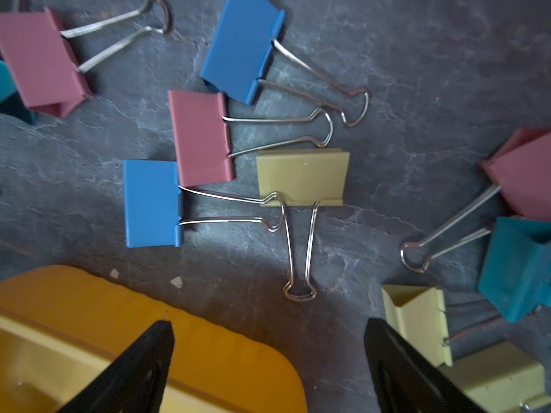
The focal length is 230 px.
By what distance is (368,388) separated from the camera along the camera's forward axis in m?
0.18

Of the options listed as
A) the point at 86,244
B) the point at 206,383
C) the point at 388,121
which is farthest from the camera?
the point at 86,244

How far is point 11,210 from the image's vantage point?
0.17 metres

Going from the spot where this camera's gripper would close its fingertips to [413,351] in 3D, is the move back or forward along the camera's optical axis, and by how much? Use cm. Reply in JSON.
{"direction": "back", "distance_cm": 1.7}

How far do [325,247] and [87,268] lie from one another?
181 millimetres

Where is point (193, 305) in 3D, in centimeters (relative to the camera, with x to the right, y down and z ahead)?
(-6.2, 7.0, 17.4)

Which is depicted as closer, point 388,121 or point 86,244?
point 388,121

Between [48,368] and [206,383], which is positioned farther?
[48,368]

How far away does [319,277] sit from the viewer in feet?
0.54

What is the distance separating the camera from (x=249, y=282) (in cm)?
16.8

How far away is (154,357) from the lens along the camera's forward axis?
82 millimetres

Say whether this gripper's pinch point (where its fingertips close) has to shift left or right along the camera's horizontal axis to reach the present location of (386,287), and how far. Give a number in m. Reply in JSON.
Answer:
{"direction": "right", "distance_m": 0.077}

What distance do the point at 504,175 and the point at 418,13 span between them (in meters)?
0.10

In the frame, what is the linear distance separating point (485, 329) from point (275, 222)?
157 millimetres

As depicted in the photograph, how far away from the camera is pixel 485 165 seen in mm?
137

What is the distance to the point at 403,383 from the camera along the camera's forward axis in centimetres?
7.5

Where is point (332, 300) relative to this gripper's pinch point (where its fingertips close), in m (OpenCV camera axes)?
(0.043, 0.012, 0.071)

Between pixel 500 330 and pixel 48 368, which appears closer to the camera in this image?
pixel 500 330

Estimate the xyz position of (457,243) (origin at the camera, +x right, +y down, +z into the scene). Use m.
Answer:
(0.116, 0.022, 0.155)

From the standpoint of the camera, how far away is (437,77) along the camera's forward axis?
14.0 centimetres

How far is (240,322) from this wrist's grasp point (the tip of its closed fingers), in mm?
87

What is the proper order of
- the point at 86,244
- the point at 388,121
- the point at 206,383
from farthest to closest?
the point at 86,244
the point at 388,121
the point at 206,383

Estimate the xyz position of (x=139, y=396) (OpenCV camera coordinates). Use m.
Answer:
(-0.046, 0.060, 0.077)

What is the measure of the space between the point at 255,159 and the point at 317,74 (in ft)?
0.20

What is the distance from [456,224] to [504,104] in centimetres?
7.0

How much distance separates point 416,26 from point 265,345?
0.706 feet

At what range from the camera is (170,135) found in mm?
155
